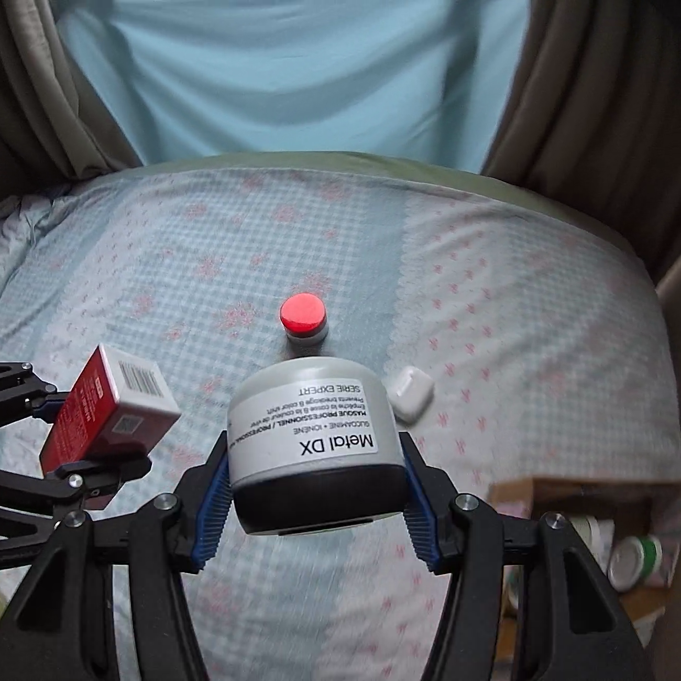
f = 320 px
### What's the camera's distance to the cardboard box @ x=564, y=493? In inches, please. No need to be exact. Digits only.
9

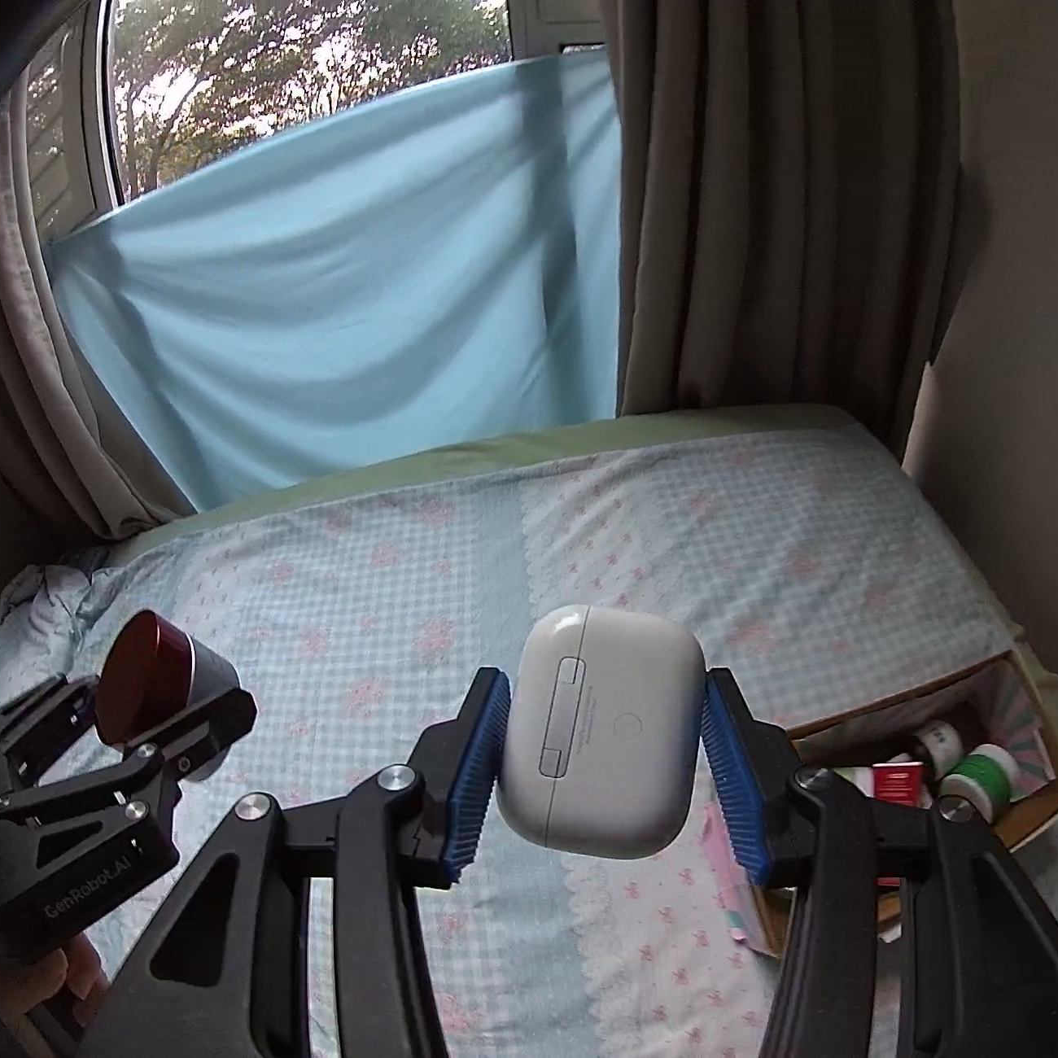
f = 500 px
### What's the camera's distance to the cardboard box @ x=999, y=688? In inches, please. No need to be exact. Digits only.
14

